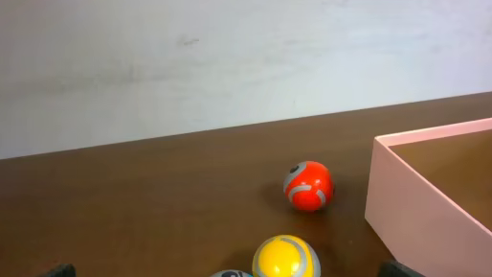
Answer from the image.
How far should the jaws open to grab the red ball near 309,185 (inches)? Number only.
2.1
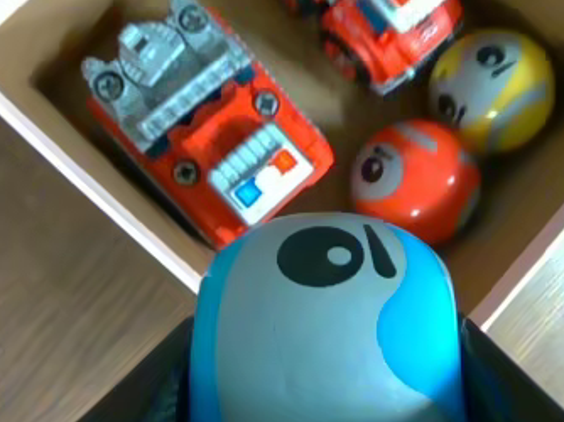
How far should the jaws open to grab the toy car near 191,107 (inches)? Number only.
3.4
